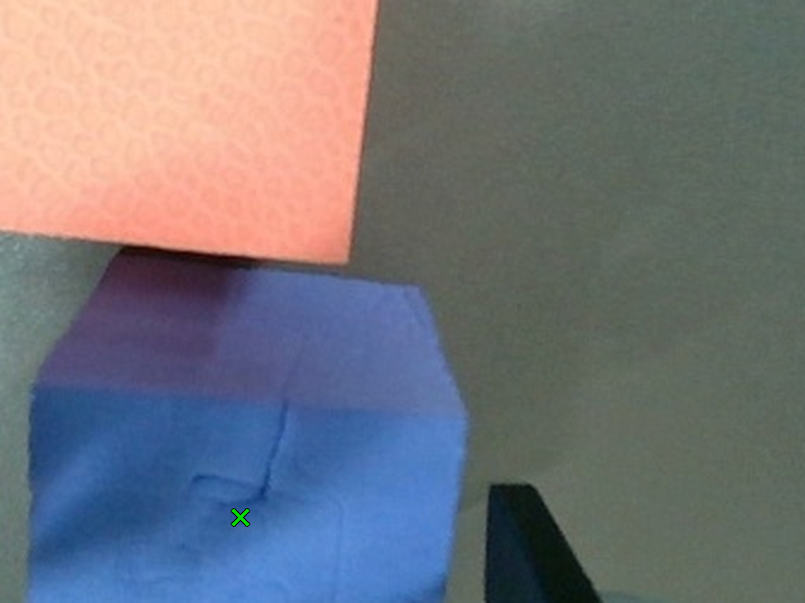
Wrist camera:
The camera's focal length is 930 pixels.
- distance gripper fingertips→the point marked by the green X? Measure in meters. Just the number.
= 0.036
